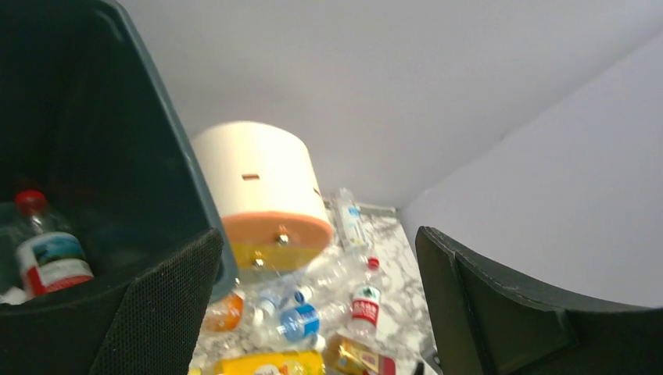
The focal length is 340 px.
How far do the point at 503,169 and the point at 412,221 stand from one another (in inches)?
13.12

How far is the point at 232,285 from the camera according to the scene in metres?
0.24

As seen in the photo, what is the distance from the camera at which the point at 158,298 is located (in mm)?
94

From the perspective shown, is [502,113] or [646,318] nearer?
[646,318]

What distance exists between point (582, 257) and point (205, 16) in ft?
2.98

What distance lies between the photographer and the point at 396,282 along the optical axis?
0.93 meters

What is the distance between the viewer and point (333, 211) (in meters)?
0.90

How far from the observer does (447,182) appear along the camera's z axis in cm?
106.6

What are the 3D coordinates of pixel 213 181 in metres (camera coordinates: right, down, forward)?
(-0.163, -0.014, 0.457)

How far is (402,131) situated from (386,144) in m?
0.05

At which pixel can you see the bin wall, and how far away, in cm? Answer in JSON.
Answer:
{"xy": [149, 149], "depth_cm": 30.6}

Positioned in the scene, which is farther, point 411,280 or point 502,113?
point 411,280

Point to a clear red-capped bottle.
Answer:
(48, 258)

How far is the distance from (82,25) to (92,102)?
76mm

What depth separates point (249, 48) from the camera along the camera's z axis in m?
0.49

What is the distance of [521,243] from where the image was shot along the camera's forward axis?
884 mm

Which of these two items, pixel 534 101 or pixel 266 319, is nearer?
pixel 266 319

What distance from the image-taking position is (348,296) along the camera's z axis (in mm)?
792

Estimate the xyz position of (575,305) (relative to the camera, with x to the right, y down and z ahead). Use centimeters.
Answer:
(4.5, 2.1, 6.3)
